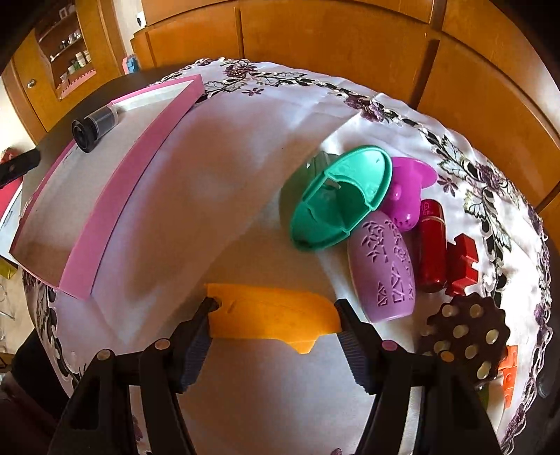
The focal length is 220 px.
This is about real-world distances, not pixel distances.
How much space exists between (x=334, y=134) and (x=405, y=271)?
0.146 m

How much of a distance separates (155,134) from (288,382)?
0.230m

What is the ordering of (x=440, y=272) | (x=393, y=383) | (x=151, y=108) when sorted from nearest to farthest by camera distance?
(x=393, y=383), (x=440, y=272), (x=151, y=108)

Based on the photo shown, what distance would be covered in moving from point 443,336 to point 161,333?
0.164m

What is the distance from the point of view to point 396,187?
12.8 centimetres

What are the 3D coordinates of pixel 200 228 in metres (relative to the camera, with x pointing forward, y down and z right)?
(0.142, -0.011, -0.052)

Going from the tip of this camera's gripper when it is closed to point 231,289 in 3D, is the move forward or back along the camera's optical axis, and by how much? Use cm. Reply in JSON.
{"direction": "back", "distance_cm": 2.5}

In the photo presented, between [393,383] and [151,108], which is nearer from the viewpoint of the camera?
[393,383]

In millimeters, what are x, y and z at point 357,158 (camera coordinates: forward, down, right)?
(96, -43, 41)

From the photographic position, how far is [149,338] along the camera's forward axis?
0.349 feet

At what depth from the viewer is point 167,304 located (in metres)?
0.118

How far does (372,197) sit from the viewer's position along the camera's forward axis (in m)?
0.110

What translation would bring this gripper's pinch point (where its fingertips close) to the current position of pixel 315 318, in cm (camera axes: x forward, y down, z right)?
(-3.4, -0.2, 1.8)

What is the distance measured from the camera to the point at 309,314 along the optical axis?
3.78 inches

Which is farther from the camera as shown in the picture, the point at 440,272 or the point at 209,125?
the point at 209,125

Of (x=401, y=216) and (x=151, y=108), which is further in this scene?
(x=151, y=108)

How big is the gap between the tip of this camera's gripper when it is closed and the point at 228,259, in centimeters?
4.1

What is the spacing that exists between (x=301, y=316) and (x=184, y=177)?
142 millimetres

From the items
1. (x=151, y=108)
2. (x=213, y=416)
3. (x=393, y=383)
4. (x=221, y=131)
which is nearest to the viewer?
(x=393, y=383)

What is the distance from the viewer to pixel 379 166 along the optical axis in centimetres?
9.7

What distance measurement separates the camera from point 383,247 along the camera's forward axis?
112 mm

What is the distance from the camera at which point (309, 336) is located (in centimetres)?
9.4

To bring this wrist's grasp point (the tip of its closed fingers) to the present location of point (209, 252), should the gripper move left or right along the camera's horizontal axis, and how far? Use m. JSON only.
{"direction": "left", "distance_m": 0.044}

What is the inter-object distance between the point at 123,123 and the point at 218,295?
311mm

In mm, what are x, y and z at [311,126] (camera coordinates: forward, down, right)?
(196, -122, 37)

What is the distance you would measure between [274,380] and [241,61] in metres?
0.502

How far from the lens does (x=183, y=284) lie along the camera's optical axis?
12.4 cm
